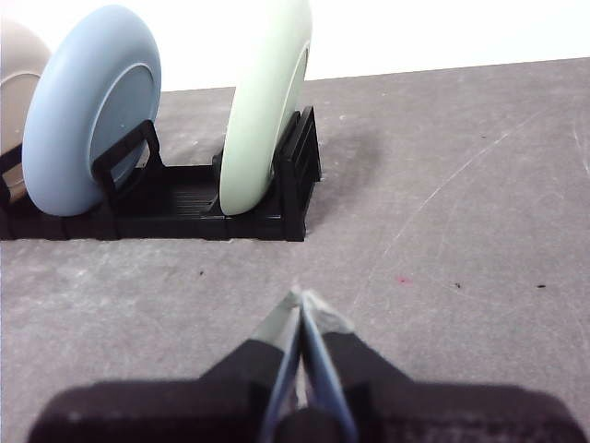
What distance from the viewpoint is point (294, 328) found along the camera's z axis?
0.344 ft

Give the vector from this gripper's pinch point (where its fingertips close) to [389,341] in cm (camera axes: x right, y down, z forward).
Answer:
(5.5, 5.0, 12.7)

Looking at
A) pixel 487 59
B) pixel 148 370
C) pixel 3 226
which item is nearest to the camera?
pixel 148 370

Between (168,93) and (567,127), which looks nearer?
(567,127)

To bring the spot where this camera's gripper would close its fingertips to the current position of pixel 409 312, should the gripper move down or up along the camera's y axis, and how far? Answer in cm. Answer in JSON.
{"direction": "down", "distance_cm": 3.6}

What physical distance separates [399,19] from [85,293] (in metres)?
0.620

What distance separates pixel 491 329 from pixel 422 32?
1.899ft

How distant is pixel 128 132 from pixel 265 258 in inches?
7.68

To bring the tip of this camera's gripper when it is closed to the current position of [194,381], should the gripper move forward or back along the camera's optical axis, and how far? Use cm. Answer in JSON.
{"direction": "back", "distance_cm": 7.6}

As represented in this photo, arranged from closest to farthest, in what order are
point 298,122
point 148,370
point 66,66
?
point 148,370
point 66,66
point 298,122

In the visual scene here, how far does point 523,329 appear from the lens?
0.835 ft

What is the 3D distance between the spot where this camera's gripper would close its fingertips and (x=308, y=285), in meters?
0.180

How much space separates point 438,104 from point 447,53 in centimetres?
18.0

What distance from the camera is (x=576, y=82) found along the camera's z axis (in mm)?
572

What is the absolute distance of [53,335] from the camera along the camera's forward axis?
0.300 m

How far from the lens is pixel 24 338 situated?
301mm

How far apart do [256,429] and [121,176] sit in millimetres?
405

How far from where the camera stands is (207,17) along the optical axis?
2.424ft

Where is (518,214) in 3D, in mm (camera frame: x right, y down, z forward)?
(180, -5, 349)

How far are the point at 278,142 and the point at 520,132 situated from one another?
0.303 metres

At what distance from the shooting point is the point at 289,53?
282 mm

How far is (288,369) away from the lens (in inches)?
3.83

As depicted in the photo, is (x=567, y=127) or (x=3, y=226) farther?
(x=567, y=127)

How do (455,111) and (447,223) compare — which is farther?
(455,111)

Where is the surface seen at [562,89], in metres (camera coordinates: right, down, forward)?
(0.348, -0.174, 0.557)

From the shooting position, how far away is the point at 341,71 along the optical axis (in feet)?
2.456

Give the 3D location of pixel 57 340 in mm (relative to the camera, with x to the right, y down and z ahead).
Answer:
(-174, 85, 296)
